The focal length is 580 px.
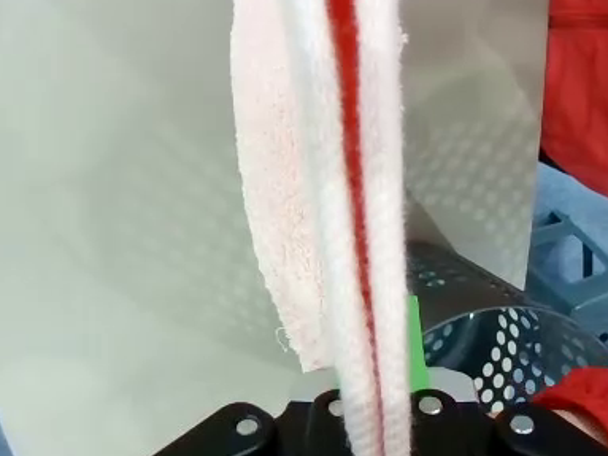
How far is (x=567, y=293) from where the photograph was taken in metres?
1.28

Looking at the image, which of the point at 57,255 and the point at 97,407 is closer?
the point at 57,255

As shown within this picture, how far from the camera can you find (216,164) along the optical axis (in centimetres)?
50.5

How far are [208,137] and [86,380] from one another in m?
0.29

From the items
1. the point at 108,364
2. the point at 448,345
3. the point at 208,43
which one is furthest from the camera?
the point at 448,345

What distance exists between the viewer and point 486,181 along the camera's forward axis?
1.812 ft

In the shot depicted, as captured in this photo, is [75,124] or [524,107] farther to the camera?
[524,107]

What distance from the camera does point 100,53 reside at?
17.86 inches

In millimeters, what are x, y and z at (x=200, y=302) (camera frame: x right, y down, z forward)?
(-101, 73, 549)

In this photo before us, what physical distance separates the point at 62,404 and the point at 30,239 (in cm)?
19.1

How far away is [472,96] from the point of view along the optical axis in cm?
51.8

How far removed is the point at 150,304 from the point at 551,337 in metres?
0.38

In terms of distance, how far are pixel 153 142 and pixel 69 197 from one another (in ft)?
0.31

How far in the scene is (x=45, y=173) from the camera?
48.2cm

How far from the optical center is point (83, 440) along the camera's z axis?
1.927 ft

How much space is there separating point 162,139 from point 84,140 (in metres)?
0.07

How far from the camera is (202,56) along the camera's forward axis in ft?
1.54

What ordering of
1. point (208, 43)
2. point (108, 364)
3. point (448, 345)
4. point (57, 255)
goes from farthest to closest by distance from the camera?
point (448, 345) → point (108, 364) → point (57, 255) → point (208, 43)

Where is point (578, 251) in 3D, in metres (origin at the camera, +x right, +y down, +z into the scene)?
(0.821, 0.080, 1.587)

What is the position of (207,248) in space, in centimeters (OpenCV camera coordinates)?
(-9.0, 2.0, 53.1)

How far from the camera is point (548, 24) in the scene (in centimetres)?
50.9

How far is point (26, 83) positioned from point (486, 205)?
1.493ft
